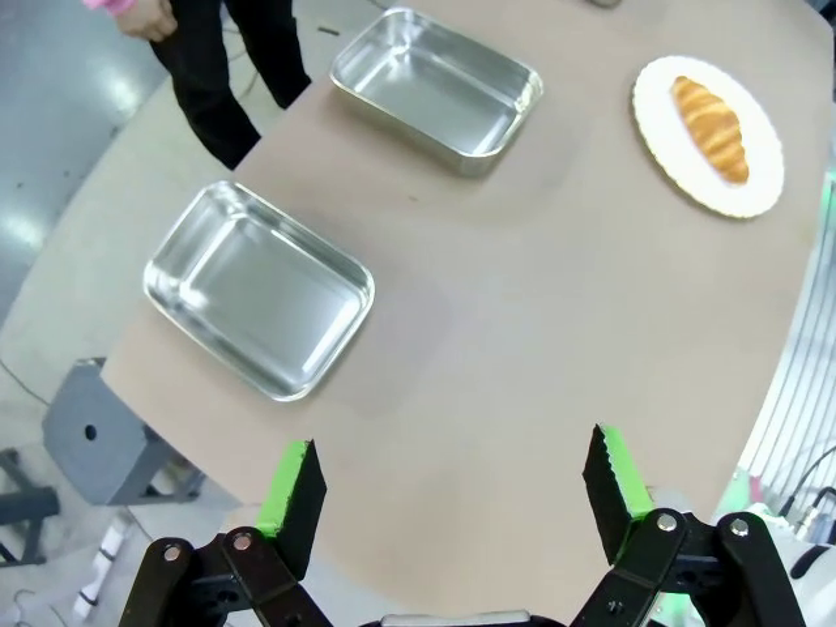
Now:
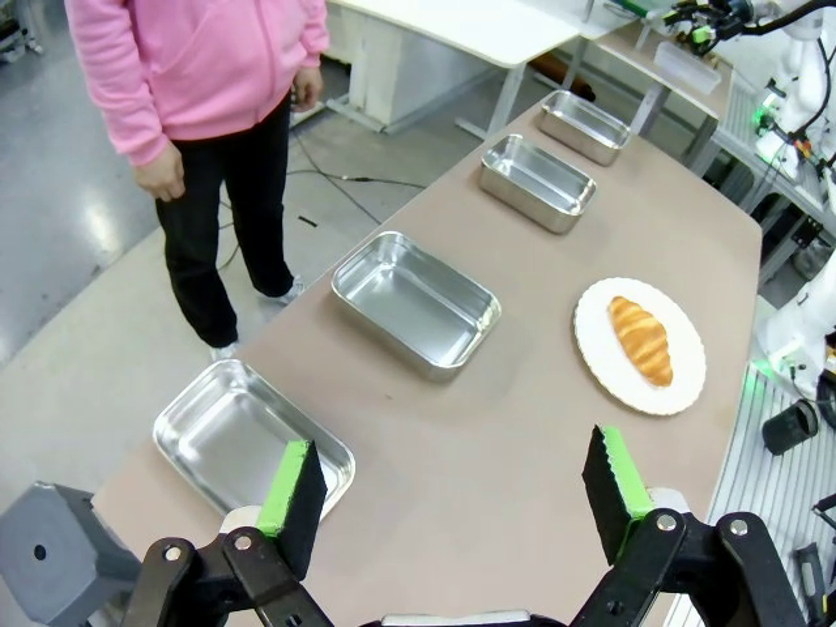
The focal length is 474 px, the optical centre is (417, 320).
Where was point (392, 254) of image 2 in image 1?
[404, 34]
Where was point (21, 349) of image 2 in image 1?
[53, 231]
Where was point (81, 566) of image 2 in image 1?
[131, 438]
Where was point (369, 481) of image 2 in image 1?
[392, 302]
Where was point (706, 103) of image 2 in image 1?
out of view
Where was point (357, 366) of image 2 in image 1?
[375, 166]
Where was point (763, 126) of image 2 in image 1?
out of view
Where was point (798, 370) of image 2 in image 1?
out of view
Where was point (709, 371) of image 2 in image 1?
[788, 173]
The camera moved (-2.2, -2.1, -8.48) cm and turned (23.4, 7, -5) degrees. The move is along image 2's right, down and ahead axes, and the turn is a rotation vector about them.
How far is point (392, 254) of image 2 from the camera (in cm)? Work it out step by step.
Match in image 1: (404, 34)
Lens distortion: too large to triangulate
Depth ≈ 60.0 cm
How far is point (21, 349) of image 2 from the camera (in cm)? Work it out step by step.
Match in image 1: (53, 231)
Lens distortion: too large to triangulate
Depth ≈ 130.8 cm
